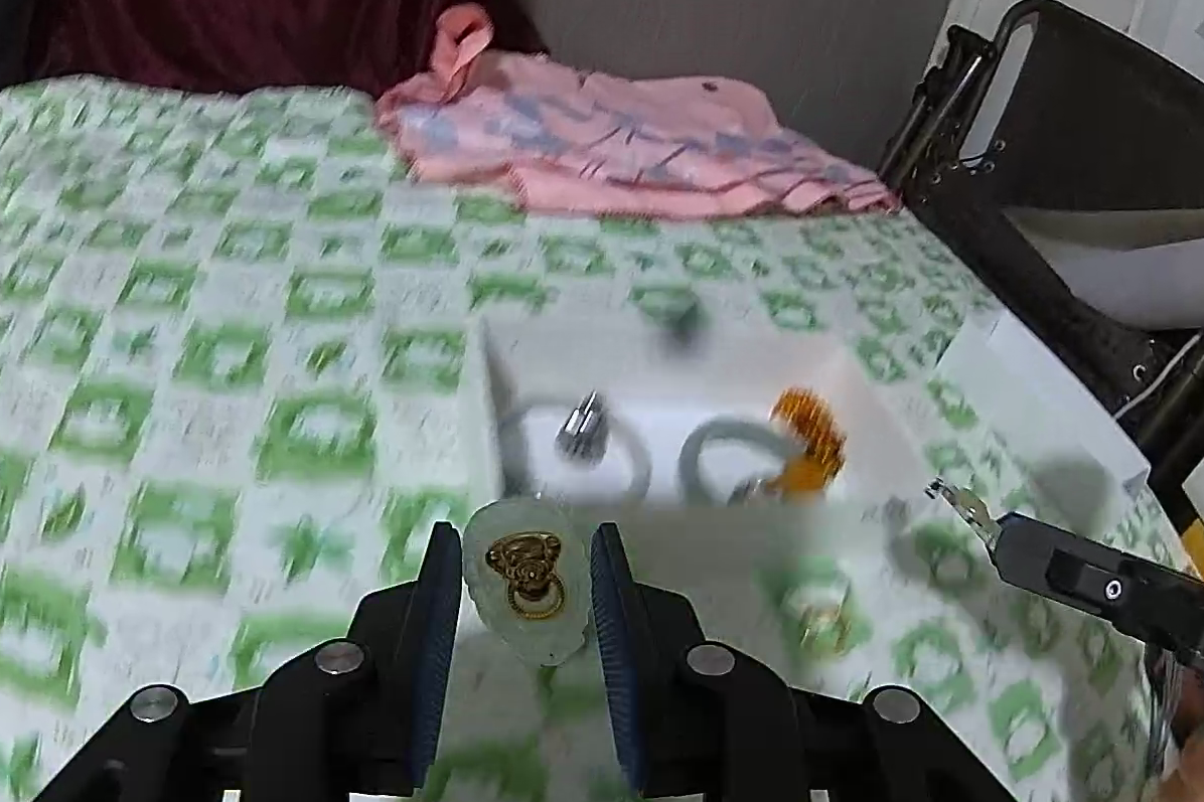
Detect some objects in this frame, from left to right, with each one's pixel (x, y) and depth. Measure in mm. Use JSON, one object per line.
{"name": "white box", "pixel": [537, 370], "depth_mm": 260}
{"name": "pink cloth", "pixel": [547, 134], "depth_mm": 470}
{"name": "silver ring", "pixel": [639, 459], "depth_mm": 255}
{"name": "silver ring", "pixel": [752, 489], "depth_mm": 253}
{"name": "silver ring", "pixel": [786, 447], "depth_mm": 267}
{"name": "beige ring", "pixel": [836, 621], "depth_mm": 211}

